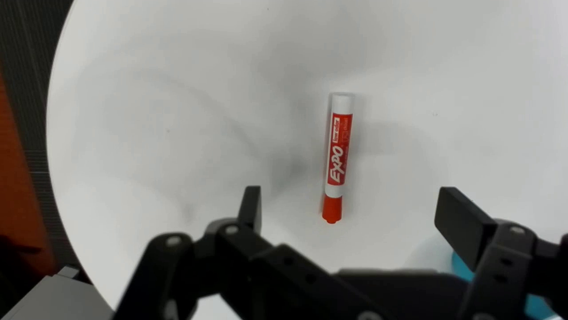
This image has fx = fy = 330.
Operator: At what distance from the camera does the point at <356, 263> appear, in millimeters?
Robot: Roughly 336 millimeters from the viewpoint.
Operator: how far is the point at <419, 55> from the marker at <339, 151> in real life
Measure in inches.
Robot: Best guess: 3.9 inches.
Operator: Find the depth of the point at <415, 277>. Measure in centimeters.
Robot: 9.4 centimeters.
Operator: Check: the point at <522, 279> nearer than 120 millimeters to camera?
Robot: Yes.
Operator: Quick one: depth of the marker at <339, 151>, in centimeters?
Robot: Roughly 27.6 centimeters.
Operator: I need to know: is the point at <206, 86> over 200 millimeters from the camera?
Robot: Yes.
